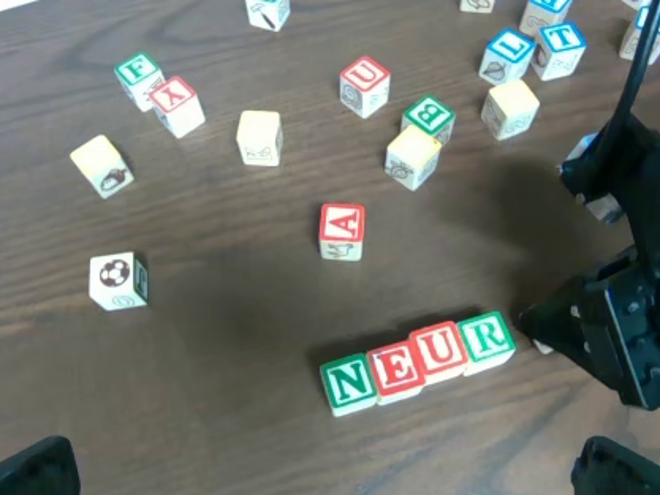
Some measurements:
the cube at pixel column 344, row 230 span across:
3.1 cm.
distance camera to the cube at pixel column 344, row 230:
35.6 cm.
